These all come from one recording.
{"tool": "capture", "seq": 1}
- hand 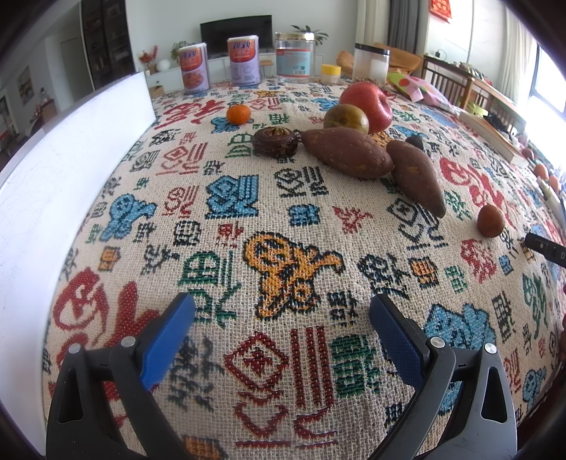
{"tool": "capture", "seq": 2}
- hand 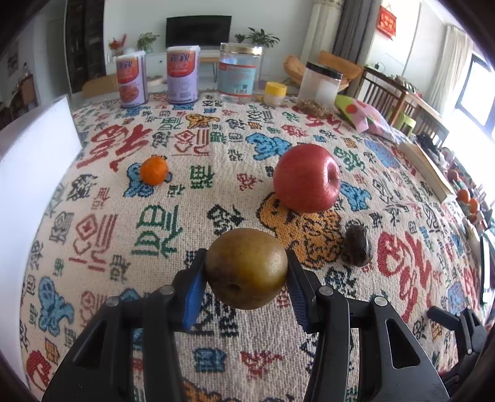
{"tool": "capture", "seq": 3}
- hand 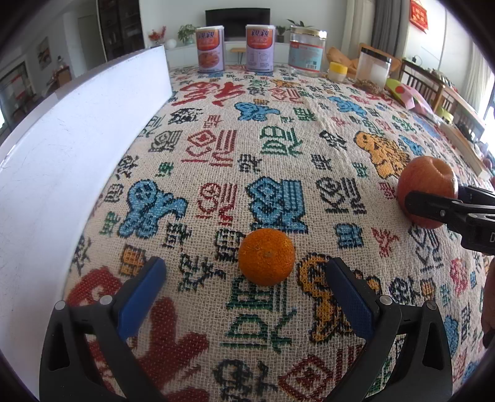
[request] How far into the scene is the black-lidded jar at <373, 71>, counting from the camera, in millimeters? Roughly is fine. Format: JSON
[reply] {"value_mm": 302}
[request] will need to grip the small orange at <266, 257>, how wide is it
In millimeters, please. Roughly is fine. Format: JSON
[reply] {"value_mm": 30}
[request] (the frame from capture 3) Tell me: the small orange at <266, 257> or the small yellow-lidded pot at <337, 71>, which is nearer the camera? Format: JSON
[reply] {"value": "small orange"}
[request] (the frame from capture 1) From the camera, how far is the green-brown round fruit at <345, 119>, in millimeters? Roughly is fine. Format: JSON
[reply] {"value_mm": 182}
